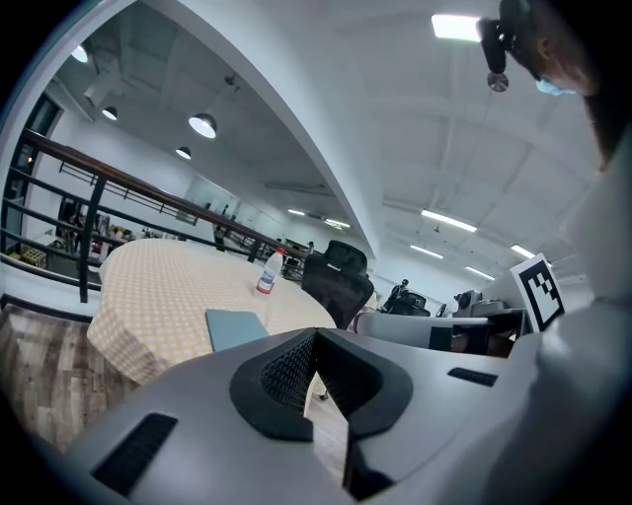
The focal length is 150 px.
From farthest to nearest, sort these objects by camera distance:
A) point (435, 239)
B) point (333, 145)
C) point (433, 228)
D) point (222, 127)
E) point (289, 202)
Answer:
point (289, 202) > point (435, 239) > point (433, 228) > point (222, 127) > point (333, 145)

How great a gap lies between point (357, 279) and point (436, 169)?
3267mm

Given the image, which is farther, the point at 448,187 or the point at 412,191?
the point at 412,191

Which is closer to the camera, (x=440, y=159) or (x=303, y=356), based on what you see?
(x=303, y=356)

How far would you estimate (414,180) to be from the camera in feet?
9.552

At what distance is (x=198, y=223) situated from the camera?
15.310 ft

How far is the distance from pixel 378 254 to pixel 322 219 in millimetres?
2653

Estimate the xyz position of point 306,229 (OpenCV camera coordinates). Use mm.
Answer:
(-373, -1034, 6416)

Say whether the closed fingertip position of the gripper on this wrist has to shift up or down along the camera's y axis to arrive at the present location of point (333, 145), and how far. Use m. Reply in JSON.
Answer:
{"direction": "up", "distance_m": 1.451}

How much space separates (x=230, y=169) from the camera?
4710 mm

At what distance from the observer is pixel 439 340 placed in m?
0.077

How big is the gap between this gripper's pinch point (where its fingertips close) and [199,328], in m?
0.321

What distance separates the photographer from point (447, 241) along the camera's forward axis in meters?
4.074

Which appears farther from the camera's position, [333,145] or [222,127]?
[222,127]

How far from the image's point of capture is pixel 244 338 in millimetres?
301

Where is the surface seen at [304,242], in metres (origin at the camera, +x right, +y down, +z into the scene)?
(-0.449, -0.463, 6.297)

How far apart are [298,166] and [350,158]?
2.450m

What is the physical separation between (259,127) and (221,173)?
2.676m

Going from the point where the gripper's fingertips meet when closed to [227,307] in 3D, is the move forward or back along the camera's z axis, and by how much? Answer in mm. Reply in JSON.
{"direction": "forward", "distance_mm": 292}

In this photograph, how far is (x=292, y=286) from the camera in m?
1.017

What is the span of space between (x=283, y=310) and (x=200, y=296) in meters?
0.312

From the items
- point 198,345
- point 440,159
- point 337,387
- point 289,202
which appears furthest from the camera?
point 289,202

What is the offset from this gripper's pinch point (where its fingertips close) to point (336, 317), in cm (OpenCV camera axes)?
(13.4, 38.0, 84.2)

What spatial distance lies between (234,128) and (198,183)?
104.65 inches

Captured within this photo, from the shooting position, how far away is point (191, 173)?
4.049 metres

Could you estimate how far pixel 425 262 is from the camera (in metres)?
4.753

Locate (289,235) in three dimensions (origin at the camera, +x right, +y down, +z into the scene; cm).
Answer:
(-114.3, -80.4, 662.7)
